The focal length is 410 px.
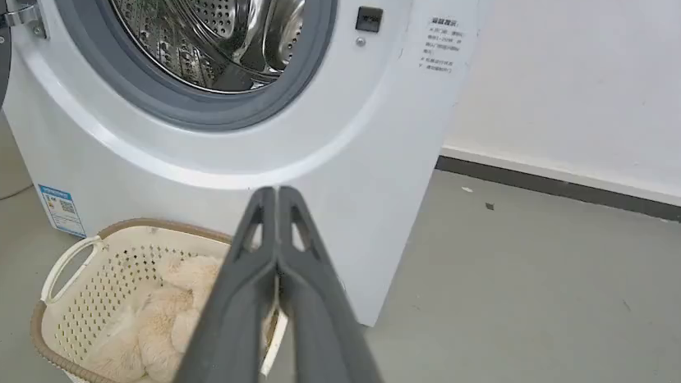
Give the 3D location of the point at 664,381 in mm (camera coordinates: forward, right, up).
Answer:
(713, 511, -303)

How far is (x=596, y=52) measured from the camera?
2.775 ft

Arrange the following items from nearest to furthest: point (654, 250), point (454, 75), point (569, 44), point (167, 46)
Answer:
point (454, 75) → point (167, 46) → point (569, 44) → point (654, 250)

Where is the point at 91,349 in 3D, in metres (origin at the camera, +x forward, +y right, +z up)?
(0.545, -0.365, -0.237)

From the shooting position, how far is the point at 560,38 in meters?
0.840

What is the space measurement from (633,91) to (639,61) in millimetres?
64

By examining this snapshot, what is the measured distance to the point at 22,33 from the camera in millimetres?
450

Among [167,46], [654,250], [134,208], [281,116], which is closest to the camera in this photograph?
[281,116]

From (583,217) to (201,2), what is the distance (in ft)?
3.210

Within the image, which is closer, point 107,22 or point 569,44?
point 107,22

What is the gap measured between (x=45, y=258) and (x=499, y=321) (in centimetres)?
83.2

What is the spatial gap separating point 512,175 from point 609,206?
0.233 m

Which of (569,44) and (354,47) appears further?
(569,44)

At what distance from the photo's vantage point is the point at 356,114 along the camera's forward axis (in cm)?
45.2

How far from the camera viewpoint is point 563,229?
0.973 m

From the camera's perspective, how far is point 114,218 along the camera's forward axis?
0.627 m

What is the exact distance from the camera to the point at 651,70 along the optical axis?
2.800 ft

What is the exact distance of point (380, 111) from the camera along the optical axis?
0.427 metres

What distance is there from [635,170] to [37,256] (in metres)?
1.270

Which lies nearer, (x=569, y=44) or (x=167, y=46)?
(x=167, y=46)

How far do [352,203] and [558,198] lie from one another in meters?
0.745

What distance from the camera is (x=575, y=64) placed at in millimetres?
867

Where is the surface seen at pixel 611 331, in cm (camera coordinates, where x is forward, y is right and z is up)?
(77.3, 46.5, -24.3)
